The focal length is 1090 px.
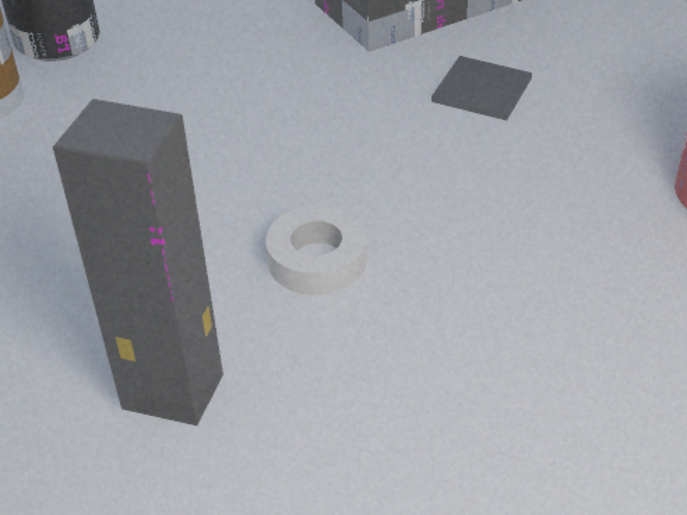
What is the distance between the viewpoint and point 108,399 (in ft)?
2.016

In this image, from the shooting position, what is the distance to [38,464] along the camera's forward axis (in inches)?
23.01

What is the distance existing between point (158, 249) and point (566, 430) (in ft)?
0.792

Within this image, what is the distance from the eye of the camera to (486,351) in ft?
2.072

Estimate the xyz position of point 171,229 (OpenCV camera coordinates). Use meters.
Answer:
(-0.080, -0.013, 0.513)

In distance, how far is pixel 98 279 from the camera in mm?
538

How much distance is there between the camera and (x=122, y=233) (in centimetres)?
51.0

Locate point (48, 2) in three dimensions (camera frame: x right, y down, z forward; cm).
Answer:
(-21.8, -18.9, 82.3)

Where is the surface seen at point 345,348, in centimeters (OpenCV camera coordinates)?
(0.1, 5.3, 63.7)

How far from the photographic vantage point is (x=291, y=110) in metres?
0.810

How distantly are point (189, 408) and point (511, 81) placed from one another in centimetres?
38.0

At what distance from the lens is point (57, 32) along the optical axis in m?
0.842

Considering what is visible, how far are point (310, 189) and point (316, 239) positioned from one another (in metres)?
0.055

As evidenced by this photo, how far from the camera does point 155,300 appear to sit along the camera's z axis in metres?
0.535

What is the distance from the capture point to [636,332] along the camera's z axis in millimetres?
638
